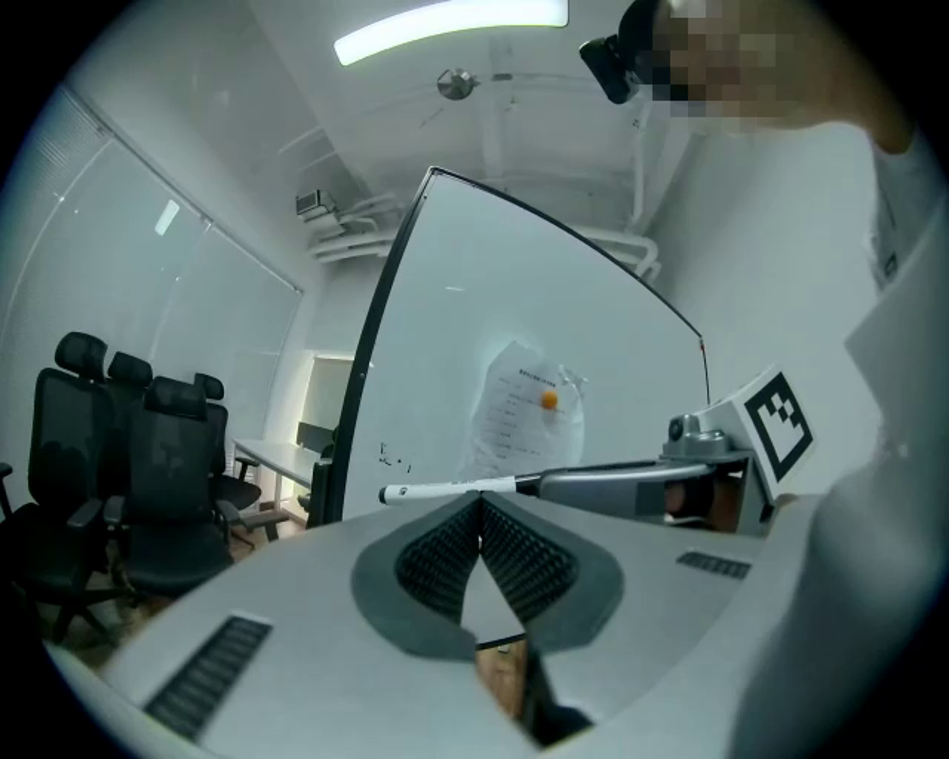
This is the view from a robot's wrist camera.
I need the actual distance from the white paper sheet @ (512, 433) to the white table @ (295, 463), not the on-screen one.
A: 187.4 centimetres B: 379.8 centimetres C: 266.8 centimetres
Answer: A: 187.4 centimetres
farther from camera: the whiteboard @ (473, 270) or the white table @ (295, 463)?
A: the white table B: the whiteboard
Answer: A: the white table
